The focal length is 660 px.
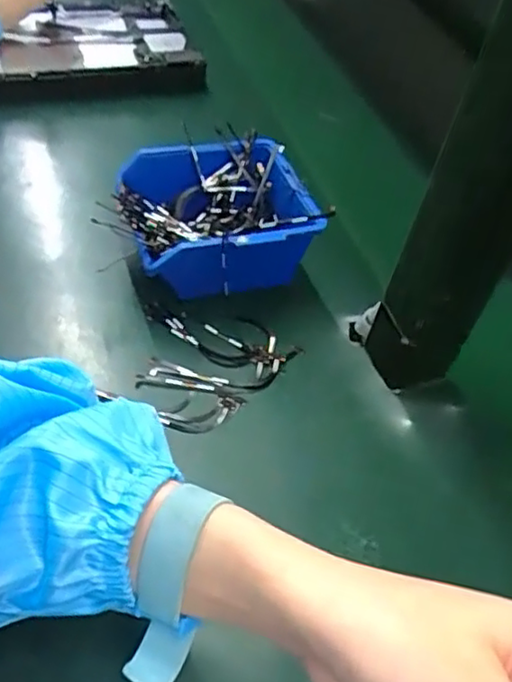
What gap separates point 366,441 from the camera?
1.365 ft

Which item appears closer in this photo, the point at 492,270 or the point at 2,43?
the point at 492,270

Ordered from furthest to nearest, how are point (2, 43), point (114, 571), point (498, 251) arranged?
1. point (2, 43)
2. point (498, 251)
3. point (114, 571)

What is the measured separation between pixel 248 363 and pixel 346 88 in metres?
0.436

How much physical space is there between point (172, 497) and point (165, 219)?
27.5cm

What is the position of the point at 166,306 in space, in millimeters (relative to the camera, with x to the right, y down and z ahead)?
(-64, -24, 466)

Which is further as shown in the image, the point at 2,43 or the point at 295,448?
the point at 2,43

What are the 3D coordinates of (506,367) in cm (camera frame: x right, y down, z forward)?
(16.5, 1.8, 44.7)

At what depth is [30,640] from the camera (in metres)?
0.286

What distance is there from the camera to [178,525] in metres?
0.230

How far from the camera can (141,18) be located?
0.727 m

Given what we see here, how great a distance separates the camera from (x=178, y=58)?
67.4 centimetres

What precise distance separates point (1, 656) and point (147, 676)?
8.5cm

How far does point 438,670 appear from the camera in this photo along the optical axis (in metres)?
0.177

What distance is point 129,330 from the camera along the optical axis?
0.458 meters

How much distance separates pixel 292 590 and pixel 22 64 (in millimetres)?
599

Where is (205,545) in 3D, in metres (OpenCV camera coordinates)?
(-0.017, 0.070, 0.219)

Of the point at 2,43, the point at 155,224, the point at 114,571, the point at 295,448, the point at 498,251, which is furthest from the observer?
the point at 2,43

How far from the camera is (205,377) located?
423 mm

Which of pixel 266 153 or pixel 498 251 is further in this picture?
pixel 266 153

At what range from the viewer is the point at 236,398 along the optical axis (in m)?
0.416

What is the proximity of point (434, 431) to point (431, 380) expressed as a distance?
35 millimetres

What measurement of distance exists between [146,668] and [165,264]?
259mm
